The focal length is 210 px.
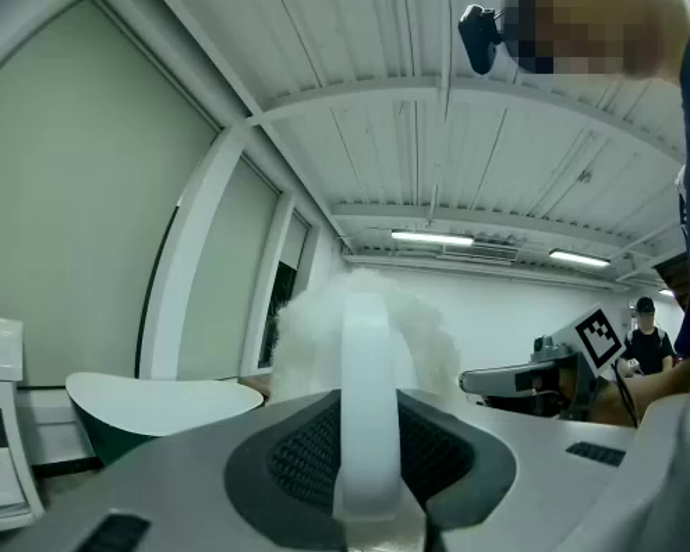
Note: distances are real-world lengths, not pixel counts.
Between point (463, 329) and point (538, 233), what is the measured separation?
207.9 centimetres

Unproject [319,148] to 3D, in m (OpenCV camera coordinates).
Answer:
(-0.272, -1.319, 2.005)

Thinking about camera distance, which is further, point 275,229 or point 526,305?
point 526,305

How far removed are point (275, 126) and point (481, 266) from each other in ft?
11.596

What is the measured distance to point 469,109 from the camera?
3.959 feet

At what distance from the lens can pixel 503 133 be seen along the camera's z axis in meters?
1.271

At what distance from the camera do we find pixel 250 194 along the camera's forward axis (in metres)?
1.950

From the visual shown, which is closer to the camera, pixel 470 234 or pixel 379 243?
pixel 470 234

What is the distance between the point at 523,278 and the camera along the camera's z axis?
322.1cm

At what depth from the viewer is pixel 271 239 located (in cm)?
223.8

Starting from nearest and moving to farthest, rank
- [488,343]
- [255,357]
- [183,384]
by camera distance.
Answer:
1. [183,384]
2. [255,357]
3. [488,343]

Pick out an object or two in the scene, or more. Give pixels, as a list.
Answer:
- bathtub (149,407)
- white handle (370,407)

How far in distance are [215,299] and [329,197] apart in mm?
1972

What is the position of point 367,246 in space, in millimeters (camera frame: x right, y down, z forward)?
(455, -622, 4287)

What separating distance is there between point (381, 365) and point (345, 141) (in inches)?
87.68

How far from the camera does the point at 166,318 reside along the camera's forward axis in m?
1.156

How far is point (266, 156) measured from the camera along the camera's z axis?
182.4 cm

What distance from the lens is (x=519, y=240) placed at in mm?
2679
